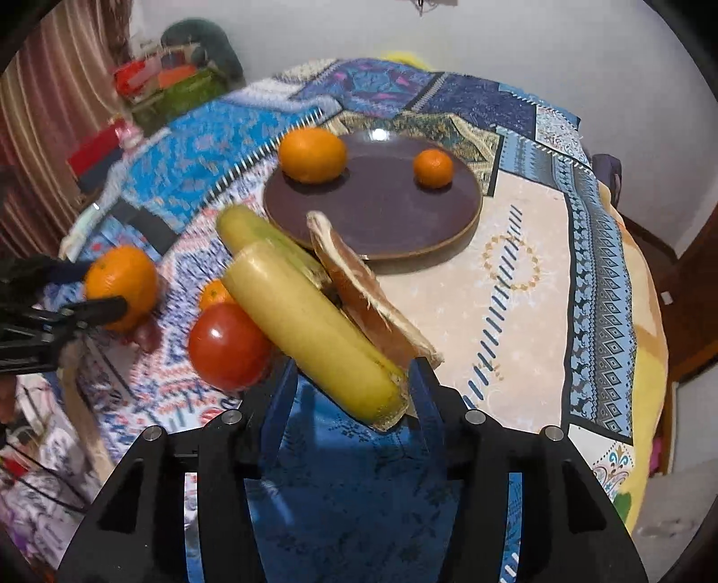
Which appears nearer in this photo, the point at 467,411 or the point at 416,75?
the point at 467,411

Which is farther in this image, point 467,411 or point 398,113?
point 398,113

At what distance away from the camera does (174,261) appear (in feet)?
0.689

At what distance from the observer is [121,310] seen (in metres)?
0.139

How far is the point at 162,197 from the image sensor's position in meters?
0.252

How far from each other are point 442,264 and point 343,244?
87 millimetres

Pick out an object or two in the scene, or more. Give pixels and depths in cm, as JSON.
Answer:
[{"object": "plate", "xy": [382, 210], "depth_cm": 22.5}]

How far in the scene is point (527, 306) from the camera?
17.7 centimetres

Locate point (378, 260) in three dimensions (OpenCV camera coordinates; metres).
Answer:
(0.018, -0.024, 0.182)

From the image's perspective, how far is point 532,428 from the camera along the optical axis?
127 millimetres

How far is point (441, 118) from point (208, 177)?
0.327 meters

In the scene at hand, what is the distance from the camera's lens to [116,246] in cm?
20.9

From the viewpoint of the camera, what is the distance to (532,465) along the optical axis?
5.6 centimetres

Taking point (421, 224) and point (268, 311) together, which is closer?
point (268, 311)

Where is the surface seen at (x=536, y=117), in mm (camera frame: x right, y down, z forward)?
(334, -322, 334)

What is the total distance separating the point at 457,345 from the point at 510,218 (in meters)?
0.143

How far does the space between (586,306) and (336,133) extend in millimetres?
340

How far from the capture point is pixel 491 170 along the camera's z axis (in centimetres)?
27.4
